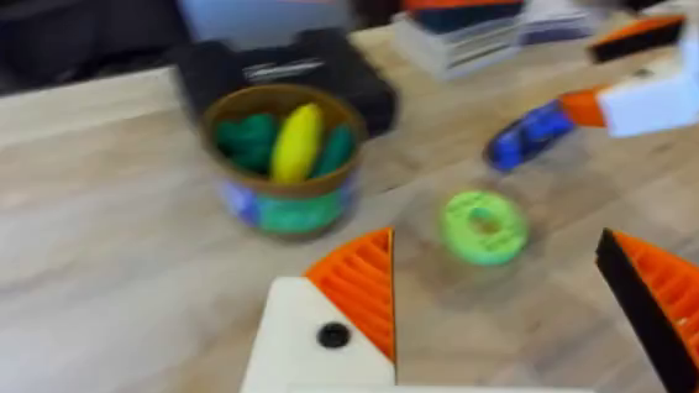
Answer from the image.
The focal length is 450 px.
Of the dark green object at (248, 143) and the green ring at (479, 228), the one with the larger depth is the green ring.
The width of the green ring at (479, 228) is 0.09 metres.
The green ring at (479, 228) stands 0.02 metres high.
